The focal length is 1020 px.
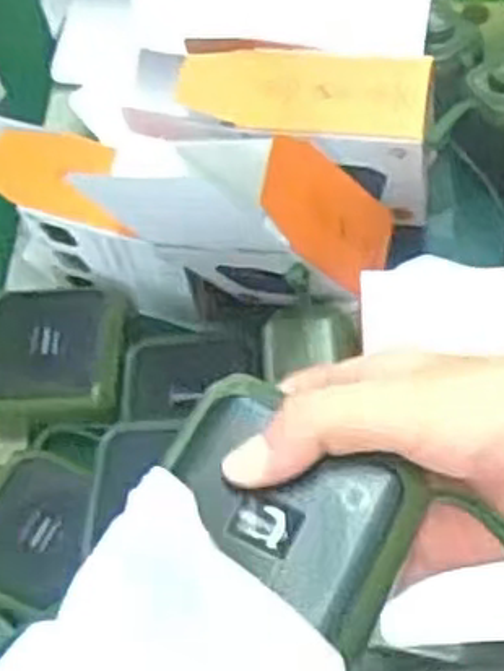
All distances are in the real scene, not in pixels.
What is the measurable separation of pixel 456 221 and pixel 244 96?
0.18 metres

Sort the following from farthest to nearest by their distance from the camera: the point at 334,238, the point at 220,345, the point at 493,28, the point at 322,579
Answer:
the point at 493,28
the point at 220,345
the point at 334,238
the point at 322,579

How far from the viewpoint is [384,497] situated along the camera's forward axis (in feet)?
1.11

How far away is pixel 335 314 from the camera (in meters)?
0.60

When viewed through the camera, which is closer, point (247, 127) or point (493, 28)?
point (247, 127)

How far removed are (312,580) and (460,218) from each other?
0.42m

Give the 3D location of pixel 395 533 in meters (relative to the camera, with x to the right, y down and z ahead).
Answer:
(0.048, 0.065, 0.340)

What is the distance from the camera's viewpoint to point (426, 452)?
0.32 m

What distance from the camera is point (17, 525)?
0.60 metres

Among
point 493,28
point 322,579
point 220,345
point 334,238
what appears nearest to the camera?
point 322,579

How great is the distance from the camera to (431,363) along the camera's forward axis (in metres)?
0.35

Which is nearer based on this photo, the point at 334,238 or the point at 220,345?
the point at 334,238

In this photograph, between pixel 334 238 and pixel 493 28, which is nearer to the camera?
pixel 334 238

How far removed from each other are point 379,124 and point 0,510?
310 millimetres

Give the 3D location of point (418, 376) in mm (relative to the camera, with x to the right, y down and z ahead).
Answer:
(56, 14, 338)

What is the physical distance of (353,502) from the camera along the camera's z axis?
0.34 meters

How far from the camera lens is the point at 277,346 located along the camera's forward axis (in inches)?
23.78

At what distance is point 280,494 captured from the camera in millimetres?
339

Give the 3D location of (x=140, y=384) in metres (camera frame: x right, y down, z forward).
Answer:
(-0.066, 0.029, 0.636)

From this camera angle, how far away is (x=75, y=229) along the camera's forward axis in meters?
0.65

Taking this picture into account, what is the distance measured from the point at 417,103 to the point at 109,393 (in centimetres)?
25.5

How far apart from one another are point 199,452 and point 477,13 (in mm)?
475

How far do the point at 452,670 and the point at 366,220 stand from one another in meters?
0.25
